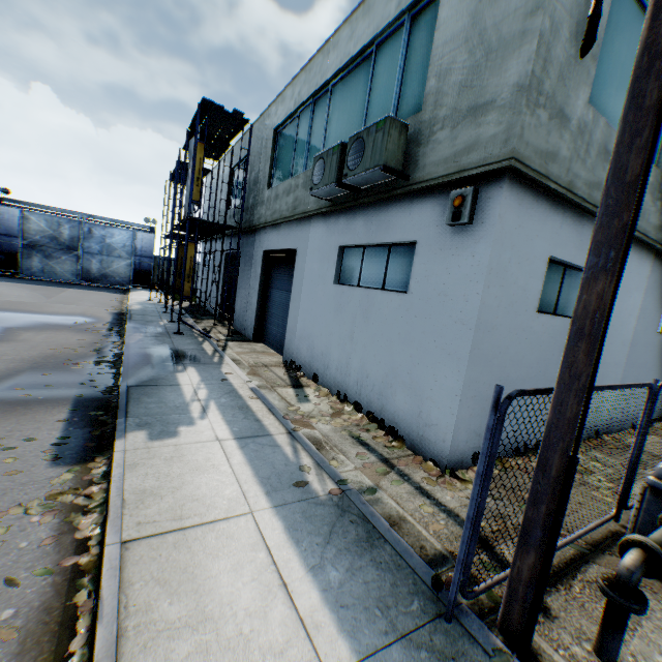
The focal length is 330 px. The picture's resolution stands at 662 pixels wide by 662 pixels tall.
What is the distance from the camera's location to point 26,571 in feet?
10.1

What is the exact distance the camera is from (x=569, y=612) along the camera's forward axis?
3281mm

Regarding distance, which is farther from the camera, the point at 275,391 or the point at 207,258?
the point at 207,258

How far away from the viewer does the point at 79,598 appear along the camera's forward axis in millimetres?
2895

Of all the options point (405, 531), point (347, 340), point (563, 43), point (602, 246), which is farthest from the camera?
point (347, 340)

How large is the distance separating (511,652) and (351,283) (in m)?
7.06

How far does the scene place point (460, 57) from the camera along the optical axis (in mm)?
5621

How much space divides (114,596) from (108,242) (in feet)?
116

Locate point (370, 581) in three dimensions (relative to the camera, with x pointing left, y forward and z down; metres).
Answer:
(-0.40, 3.29, 2.50)

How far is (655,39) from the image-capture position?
231 centimetres

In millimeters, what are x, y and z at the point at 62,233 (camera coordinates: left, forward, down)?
(23644, 29156, -8610)

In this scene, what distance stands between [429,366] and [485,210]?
2.74 metres

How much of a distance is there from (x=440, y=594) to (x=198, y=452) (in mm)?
3720

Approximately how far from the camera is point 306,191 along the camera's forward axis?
34.2ft

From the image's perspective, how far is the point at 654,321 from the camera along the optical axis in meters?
9.19

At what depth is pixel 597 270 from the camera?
252cm

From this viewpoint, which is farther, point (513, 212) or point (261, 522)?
point (513, 212)

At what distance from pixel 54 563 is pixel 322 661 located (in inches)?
107

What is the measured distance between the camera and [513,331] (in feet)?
19.1

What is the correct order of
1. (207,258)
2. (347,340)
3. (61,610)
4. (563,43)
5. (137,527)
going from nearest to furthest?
(61,610)
(137,527)
(563,43)
(347,340)
(207,258)

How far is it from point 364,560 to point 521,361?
4521 mm

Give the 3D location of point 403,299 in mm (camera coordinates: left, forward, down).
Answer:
(-1467, 6660, -635)

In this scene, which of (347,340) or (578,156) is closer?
(578,156)
